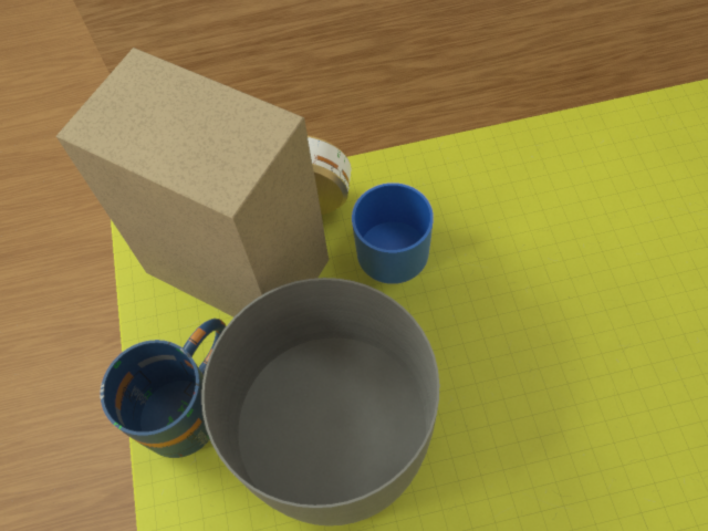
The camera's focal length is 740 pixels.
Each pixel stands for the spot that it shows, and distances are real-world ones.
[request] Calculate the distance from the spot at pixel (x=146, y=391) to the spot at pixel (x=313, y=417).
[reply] about 13.9 centimeters
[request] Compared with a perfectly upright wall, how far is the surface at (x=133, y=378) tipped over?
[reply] about 2 deg
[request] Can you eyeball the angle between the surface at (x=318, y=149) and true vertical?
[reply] about 66 deg
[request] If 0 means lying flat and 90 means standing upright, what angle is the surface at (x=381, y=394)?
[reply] about 0 deg
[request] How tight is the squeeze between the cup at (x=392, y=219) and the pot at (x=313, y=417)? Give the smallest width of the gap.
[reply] about 5.4 centimeters
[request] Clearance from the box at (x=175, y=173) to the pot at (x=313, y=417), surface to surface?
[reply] about 0.8 centimeters
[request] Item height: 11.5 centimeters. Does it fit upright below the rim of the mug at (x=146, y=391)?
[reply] no
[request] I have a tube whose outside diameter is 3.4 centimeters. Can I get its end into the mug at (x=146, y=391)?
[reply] yes
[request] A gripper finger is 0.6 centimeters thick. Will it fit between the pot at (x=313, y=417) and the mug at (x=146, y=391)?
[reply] yes
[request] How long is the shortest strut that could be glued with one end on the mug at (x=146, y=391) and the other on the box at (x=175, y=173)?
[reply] about 2.0 centimeters
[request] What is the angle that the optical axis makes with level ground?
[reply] about 62 deg
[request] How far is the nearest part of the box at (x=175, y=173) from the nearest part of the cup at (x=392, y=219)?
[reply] about 2.4 centimeters
